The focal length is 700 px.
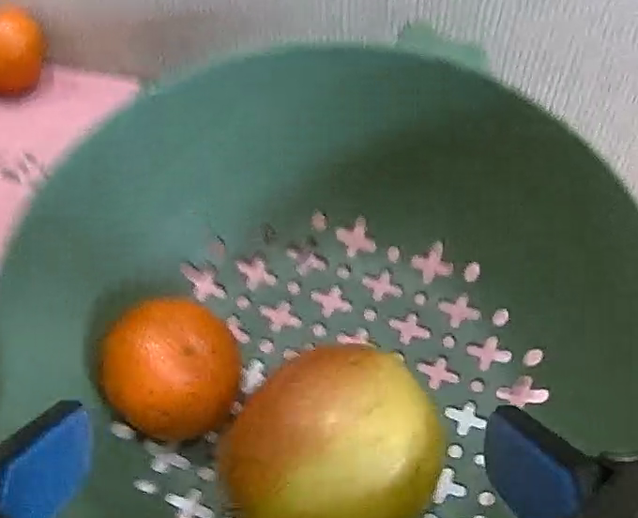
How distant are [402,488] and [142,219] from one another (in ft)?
0.412

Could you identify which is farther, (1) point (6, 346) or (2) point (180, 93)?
(2) point (180, 93)

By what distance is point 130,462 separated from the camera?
22.4cm

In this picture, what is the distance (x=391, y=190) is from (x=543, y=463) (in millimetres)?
167

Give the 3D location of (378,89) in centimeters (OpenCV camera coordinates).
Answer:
(2.1, -5.8, 23.6)

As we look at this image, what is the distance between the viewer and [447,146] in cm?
24.5

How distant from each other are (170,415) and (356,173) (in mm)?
113

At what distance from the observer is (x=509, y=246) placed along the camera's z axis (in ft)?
0.825

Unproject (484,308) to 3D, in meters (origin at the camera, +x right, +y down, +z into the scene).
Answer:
(0.063, 0.019, 0.264)

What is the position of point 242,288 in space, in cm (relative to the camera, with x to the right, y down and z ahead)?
(-2.9, 1.1, 27.0)

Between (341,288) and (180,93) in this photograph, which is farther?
(341,288)

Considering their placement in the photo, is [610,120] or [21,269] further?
[610,120]

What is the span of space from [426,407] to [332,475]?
0.113ft

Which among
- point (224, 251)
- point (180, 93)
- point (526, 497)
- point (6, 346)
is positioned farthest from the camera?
point (224, 251)

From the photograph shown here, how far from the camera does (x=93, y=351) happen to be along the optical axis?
224mm

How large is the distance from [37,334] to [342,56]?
0.434ft

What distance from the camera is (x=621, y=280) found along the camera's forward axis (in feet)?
0.681

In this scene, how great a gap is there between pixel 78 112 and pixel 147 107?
0.126 metres

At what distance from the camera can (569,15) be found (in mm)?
259

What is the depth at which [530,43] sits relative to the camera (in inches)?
10.67

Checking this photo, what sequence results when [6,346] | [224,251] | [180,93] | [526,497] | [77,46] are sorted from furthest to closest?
[77,46]
[224,251]
[180,93]
[6,346]
[526,497]

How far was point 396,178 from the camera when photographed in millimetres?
263

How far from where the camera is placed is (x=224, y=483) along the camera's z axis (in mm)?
195
